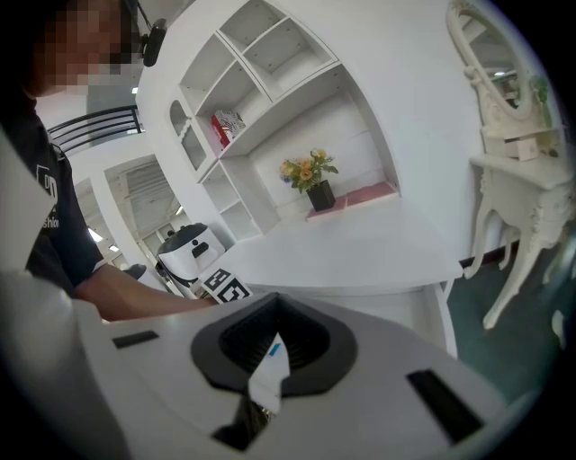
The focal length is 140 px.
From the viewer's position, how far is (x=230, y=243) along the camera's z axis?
4.736 ft

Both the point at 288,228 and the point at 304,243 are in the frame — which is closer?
the point at 304,243

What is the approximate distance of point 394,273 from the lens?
0.203 metres

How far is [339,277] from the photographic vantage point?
0.903 feet

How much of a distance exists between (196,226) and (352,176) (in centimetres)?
127.4

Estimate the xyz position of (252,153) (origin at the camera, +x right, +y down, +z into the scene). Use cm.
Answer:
(-19.3, -50.1, 81.5)

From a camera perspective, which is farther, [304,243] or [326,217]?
[326,217]

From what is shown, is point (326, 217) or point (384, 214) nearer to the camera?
point (384, 214)

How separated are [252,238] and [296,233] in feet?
1.203

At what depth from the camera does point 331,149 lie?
0.613m

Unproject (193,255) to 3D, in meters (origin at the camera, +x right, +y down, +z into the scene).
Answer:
(-0.744, 0.221, 1.013)

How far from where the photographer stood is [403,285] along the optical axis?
0.570 feet

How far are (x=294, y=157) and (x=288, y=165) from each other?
0.982ft

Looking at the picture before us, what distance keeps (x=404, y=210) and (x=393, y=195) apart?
0.120m

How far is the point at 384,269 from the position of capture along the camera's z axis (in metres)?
0.225

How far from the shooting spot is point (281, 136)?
68.4cm

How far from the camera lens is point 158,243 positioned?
456.2 cm
